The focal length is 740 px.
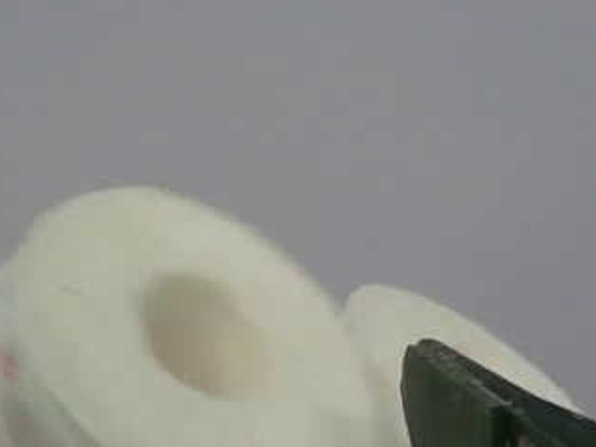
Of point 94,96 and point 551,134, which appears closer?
point 94,96

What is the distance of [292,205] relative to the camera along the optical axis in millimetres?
370

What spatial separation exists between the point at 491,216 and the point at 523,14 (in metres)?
0.100

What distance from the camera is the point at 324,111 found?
35.1 cm

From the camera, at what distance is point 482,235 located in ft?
1.293

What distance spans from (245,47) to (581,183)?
0.603 ft

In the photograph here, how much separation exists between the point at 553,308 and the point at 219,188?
0.199m

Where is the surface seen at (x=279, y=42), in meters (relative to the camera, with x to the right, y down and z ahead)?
(-0.009, -0.080, 0.333)

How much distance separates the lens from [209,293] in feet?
0.695

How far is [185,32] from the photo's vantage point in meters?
0.325

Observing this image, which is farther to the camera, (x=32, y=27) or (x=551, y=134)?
(x=551, y=134)

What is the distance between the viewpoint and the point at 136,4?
0.316 meters

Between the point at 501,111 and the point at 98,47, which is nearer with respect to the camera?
the point at 98,47

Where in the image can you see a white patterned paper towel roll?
(162, 417)

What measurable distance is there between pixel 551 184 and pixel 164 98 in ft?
0.648

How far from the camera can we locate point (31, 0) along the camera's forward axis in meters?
0.307

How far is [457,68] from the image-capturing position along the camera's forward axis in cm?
35.2

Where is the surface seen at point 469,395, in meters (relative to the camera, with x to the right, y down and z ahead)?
(0.026, 0.026, 0.114)
